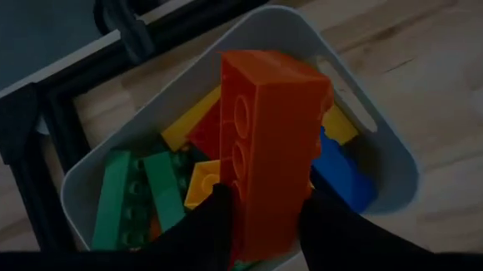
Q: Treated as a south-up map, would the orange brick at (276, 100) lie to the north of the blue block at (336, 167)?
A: no
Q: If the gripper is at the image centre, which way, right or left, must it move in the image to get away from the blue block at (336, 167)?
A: left
